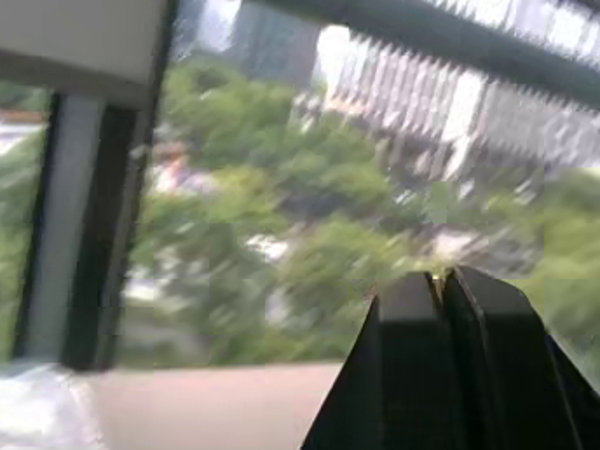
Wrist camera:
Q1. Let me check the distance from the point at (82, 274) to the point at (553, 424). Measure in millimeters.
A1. about 886 mm

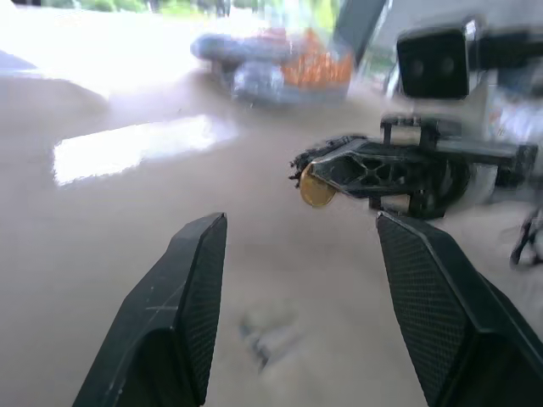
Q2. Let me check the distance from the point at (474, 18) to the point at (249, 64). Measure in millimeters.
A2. about 285 mm

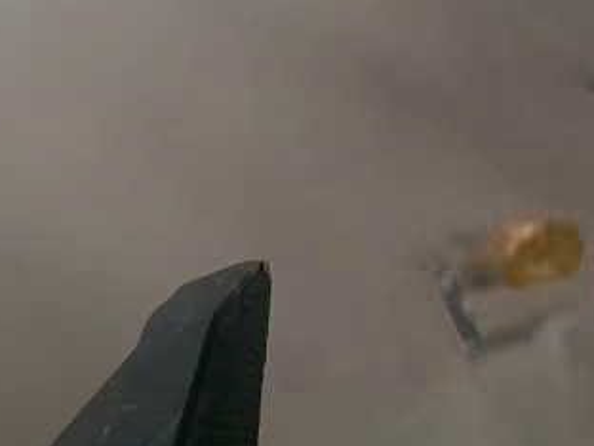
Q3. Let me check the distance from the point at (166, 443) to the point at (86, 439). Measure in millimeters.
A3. about 8 mm

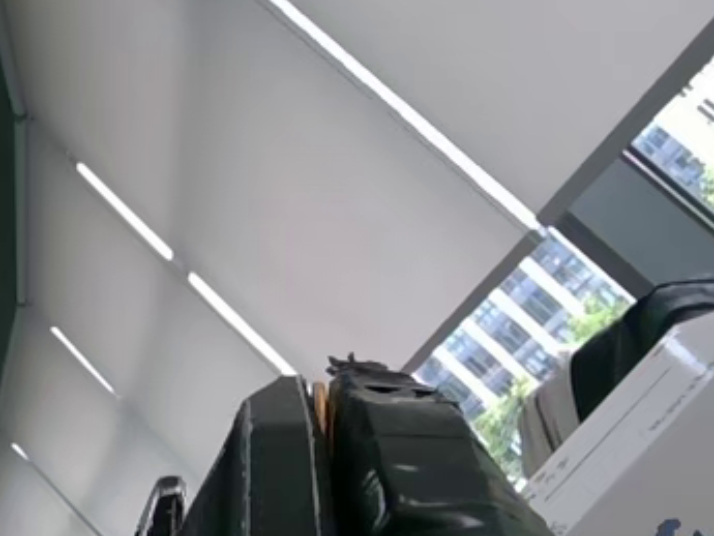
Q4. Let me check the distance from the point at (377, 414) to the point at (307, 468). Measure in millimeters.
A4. about 10 mm

